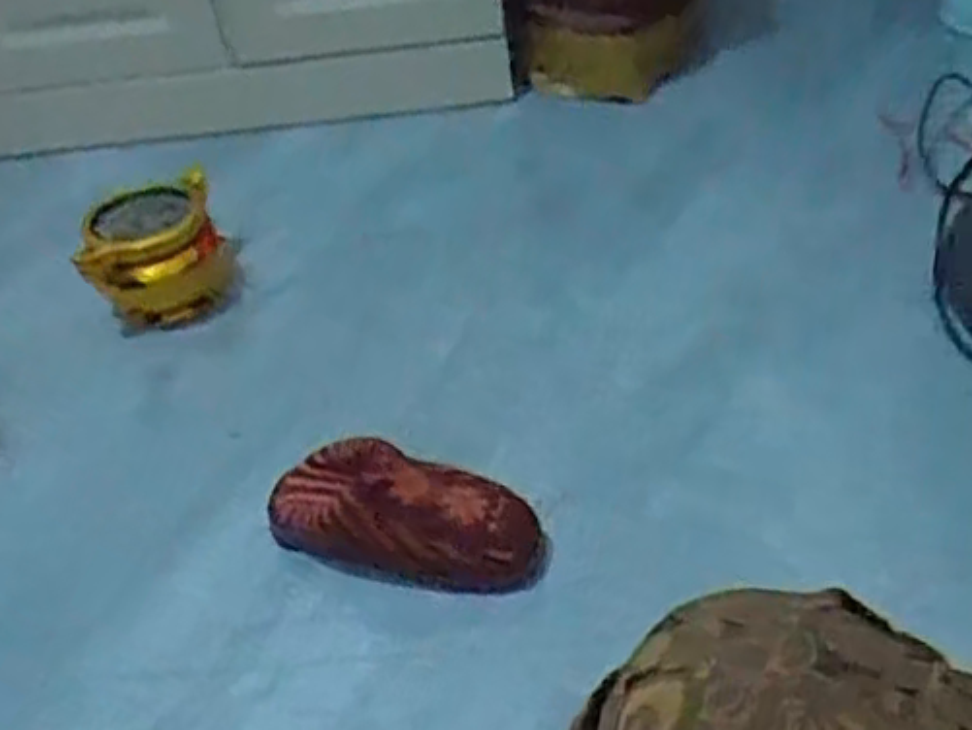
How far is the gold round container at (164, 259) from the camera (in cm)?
137.3
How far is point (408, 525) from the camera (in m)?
0.964
